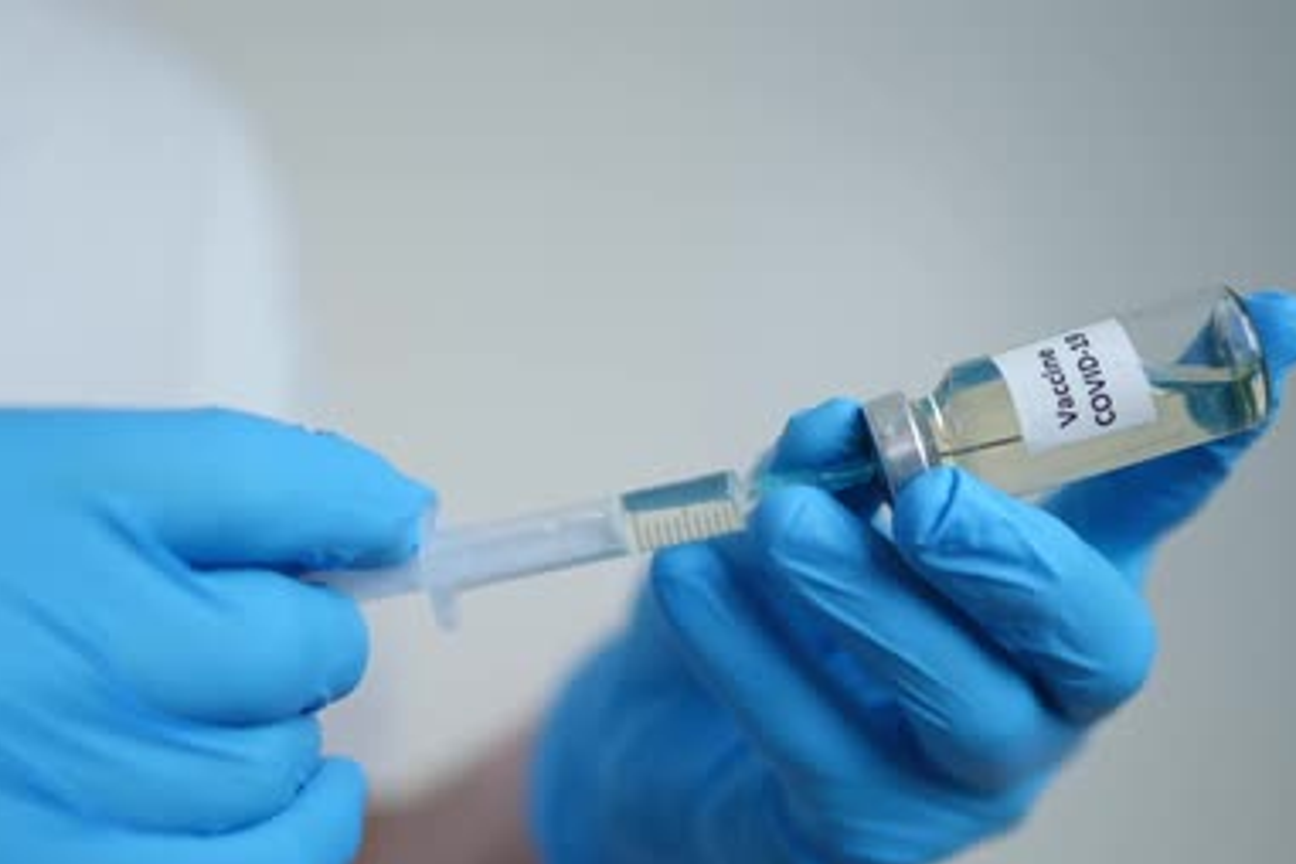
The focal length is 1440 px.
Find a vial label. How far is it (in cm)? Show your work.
Pixel: (1076, 386)
Edge pixels: (1011, 392), (1148, 379)
Size in the image = √((1148 − 1011)² + (392 − 379)²) = 138 px
Physical size ≈ 1.8 cm
Depth = focal length × physical size / size in the image = 1440 × 1.8 / 138 = 18.8 cm
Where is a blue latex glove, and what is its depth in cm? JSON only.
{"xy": [858, 675], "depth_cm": 23.9}
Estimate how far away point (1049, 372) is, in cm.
18.6
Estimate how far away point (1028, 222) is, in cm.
30.0
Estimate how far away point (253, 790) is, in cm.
19.6
